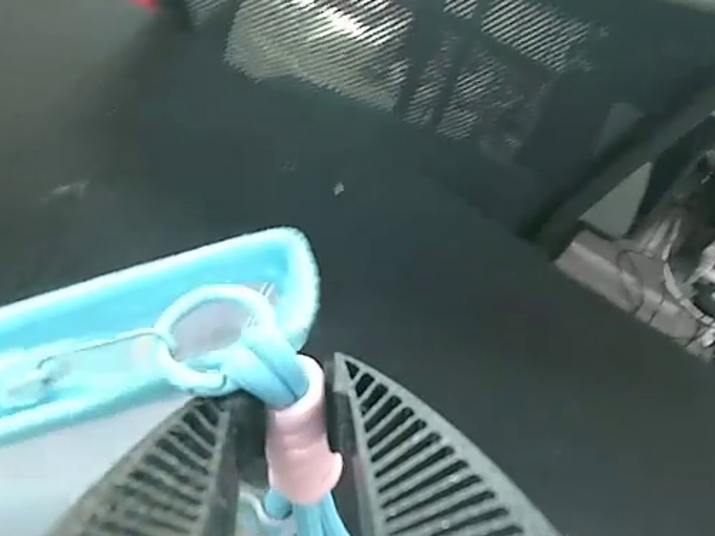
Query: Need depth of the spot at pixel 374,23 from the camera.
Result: Somewhere near 473mm.
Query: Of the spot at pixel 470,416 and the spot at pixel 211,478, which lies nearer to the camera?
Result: That would be the spot at pixel 211,478.
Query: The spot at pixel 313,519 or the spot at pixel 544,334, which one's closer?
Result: The spot at pixel 313,519 sits closer.
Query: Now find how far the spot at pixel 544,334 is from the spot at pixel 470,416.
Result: It's about 92mm.
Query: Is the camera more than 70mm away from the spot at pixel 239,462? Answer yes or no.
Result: Yes
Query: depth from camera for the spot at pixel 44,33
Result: It's about 511mm away.
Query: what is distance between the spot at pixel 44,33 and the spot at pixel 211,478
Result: I'd say 521mm.
